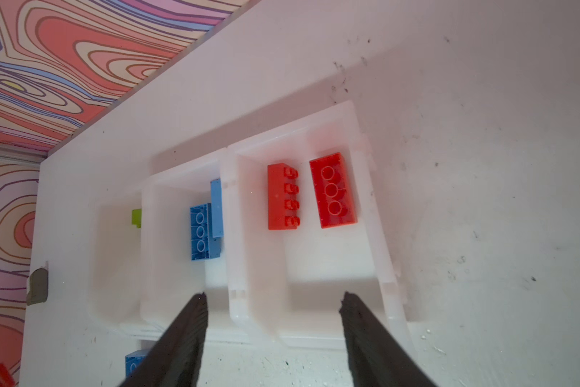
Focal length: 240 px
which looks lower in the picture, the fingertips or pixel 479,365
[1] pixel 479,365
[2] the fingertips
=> [1] pixel 479,365
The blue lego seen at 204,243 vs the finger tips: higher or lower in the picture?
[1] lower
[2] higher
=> [2] higher
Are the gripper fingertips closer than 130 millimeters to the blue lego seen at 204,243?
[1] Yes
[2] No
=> [2] No
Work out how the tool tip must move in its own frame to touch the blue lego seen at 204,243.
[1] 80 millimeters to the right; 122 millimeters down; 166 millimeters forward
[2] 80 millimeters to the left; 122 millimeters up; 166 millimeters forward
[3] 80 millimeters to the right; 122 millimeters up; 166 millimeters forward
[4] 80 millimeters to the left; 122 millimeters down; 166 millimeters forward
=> [4] 80 millimeters to the left; 122 millimeters down; 166 millimeters forward
